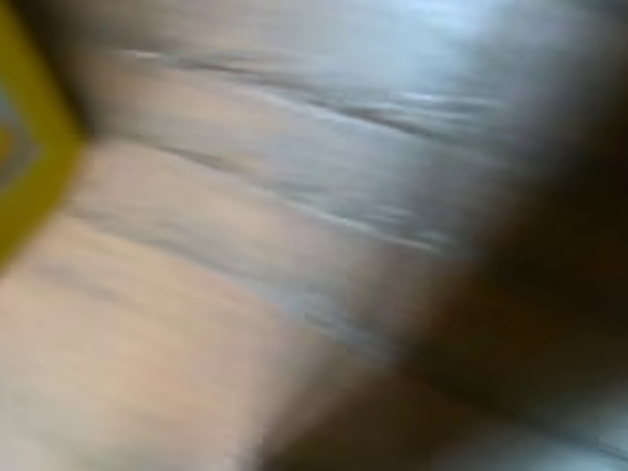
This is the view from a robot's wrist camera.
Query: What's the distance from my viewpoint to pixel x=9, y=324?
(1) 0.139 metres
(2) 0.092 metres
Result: 2
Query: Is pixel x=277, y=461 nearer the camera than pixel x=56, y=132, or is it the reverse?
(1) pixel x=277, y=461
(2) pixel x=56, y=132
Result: 2
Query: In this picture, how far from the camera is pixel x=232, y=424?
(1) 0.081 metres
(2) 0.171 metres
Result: 1
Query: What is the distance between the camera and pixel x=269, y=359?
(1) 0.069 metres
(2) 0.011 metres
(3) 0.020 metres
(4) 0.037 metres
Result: 1
